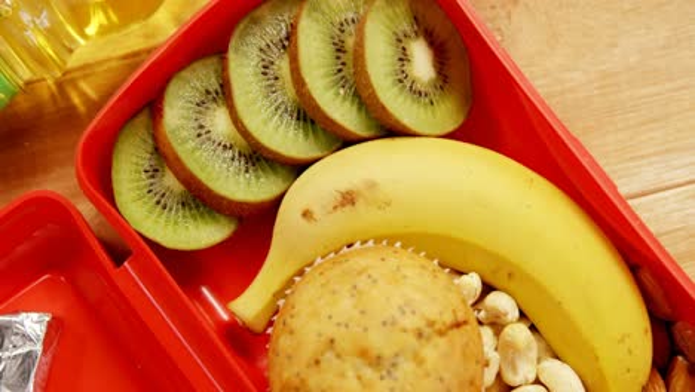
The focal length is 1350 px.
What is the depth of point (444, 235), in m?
0.435
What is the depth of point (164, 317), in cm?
44.5
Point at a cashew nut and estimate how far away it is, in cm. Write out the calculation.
Position in the image: (517, 355)
Edge pixels: (514, 322), (519, 385)
Apparent span = sqrt((519 - 514)^2 + (385 - 322)^2) = 63 px
Actual span ≈ 2.0 cm
Depth = focal length * actual span / apparent span = 1350 * 2.0 / 63 = 42.9 cm
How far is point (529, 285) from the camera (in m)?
0.434
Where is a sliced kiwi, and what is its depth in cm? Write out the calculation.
Position in the image: (214, 144)
Edge pixels: (171, 79), (257, 211)
Apparent span = sqrt((257 - 171)^2 + (211 - 79)^2) = 158 px
Actual span ≈ 5.2 cm
Depth = focal length * actual span / apparent span = 1350 * 5.2 / 158 = 44.4 cm
